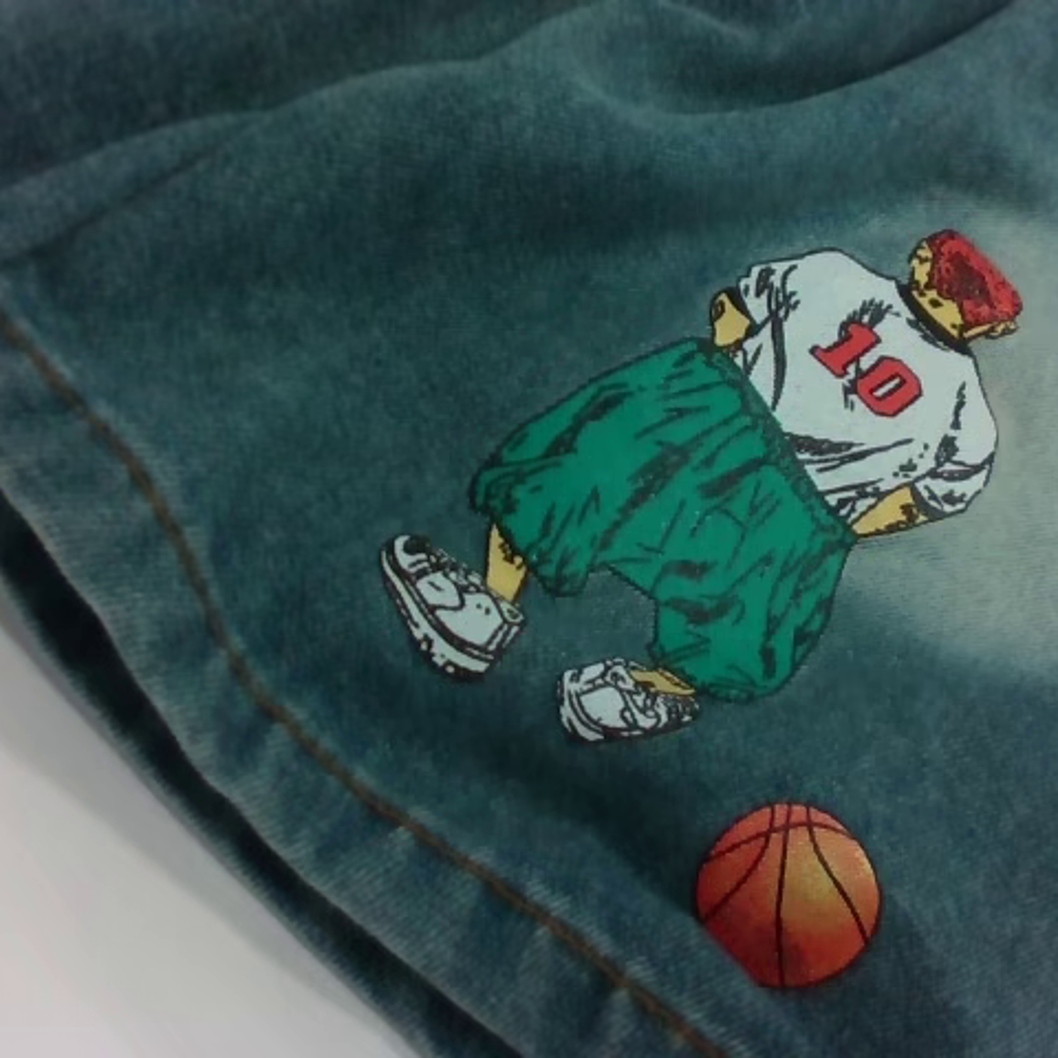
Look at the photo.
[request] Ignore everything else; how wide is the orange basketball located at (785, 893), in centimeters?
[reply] 2.7 centimeters.
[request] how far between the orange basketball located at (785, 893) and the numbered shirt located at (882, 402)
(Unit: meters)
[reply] 0.095 meters.
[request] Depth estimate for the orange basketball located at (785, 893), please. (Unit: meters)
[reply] 0.201 meters.
